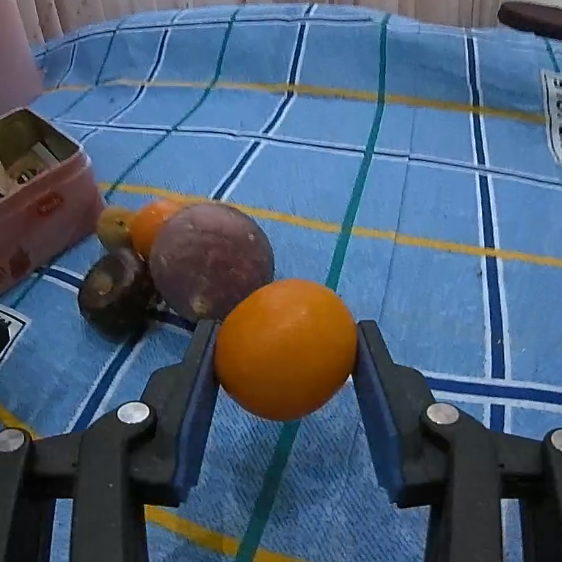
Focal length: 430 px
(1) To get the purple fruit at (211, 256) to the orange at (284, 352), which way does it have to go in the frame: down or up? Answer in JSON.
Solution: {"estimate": "down"}
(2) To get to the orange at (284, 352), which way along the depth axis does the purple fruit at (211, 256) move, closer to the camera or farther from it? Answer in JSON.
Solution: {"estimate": "closer"}
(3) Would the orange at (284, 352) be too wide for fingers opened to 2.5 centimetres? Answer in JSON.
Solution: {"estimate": true}
